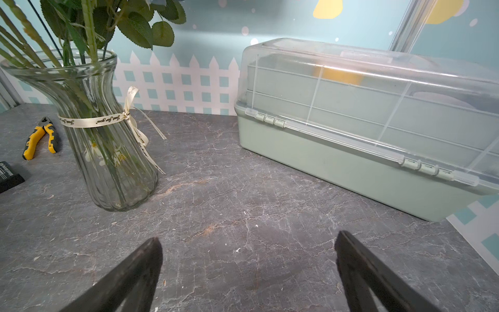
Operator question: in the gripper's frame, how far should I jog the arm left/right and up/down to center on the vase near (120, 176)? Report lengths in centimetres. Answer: left by 19.1 centimetres; down by 6.1 centimetres
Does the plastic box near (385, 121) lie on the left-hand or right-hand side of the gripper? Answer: right
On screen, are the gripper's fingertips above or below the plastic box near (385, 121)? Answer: below
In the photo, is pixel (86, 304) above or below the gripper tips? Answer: below
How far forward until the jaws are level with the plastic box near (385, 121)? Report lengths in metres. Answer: 0.197 metres
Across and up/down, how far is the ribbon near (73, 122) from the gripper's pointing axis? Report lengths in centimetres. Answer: left by 21.6 centimetres; up by 2.0 centimetres
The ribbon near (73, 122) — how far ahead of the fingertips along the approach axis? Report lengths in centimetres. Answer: 14.5 centimetres
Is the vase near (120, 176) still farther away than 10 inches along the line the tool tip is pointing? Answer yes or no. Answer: no
